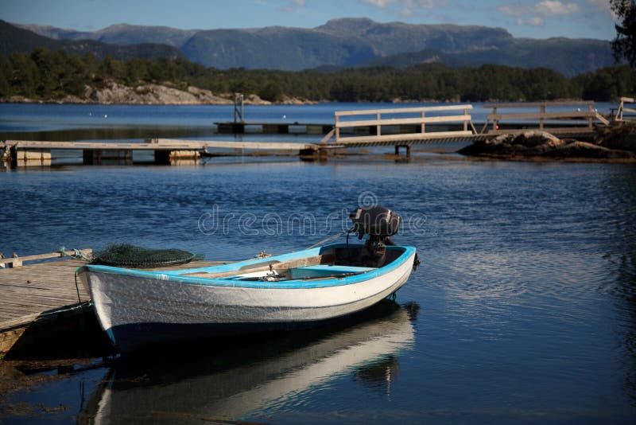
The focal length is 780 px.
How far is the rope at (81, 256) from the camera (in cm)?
1260.9
